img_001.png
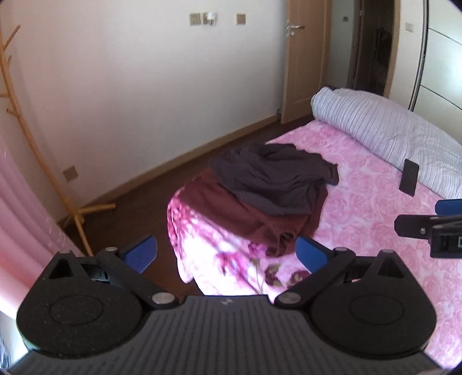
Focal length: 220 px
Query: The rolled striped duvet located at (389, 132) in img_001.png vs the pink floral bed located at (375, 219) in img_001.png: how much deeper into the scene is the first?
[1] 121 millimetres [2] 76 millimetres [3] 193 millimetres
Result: 3
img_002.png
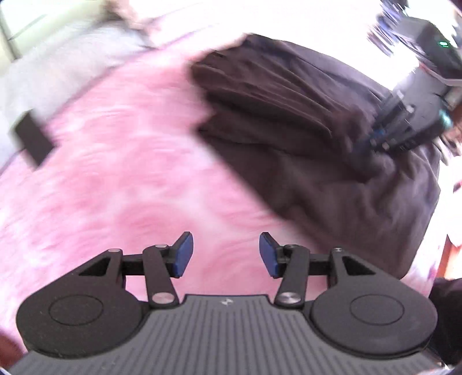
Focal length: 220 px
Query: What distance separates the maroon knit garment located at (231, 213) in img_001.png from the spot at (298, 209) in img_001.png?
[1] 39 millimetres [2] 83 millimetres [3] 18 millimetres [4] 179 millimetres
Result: 4
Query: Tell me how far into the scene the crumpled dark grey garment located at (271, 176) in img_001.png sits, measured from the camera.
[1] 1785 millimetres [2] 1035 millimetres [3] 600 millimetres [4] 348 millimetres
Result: 3
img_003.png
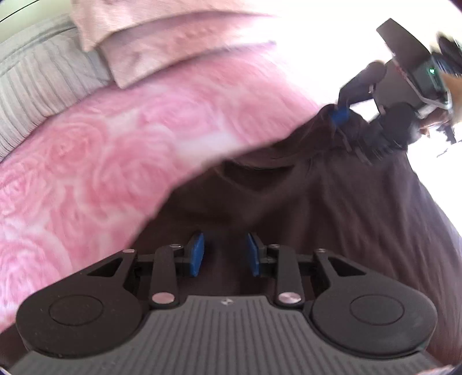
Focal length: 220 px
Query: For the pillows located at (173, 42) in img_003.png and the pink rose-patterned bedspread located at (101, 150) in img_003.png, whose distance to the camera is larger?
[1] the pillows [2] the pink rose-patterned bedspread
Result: 1
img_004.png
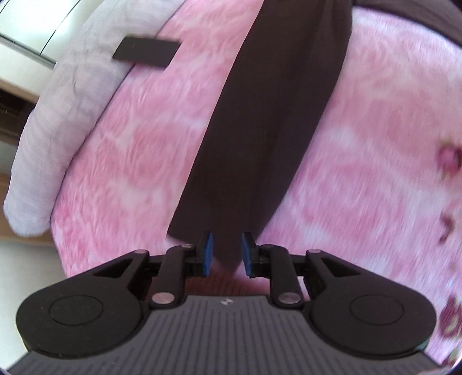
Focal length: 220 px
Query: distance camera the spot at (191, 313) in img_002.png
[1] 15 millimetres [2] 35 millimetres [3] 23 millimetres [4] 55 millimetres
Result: 4
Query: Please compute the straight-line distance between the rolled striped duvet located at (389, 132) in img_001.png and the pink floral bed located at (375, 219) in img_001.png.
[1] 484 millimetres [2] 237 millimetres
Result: 1
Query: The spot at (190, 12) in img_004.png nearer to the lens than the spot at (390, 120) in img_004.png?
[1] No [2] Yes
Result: 1
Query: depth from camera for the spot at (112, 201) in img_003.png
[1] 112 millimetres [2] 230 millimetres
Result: 2
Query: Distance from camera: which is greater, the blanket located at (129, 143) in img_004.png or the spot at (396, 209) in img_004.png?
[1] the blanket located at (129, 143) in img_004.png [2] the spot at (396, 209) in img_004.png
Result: 1
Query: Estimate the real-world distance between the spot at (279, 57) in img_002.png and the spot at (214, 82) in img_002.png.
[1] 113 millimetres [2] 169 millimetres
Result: 2
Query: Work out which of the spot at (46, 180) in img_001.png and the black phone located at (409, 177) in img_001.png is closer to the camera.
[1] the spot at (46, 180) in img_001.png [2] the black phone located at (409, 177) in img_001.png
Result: 2
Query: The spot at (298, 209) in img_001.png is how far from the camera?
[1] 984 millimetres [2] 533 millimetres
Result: 2
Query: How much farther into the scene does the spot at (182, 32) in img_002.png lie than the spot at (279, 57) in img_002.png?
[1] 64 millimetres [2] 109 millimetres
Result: 2
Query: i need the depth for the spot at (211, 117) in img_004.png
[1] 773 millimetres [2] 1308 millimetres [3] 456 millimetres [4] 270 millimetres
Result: 4
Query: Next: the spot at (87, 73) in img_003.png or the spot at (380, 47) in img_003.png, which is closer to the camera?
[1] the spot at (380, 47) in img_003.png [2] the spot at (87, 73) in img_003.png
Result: 2
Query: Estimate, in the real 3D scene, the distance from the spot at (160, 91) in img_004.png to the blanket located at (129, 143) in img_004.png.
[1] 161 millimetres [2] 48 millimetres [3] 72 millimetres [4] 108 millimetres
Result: 4
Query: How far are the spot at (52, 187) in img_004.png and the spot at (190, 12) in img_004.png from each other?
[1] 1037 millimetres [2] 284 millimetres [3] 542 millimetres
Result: 3
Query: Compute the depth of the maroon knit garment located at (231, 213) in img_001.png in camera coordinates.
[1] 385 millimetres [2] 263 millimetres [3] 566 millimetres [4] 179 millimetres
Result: 3
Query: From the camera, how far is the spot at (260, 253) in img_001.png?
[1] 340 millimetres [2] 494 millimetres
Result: 2
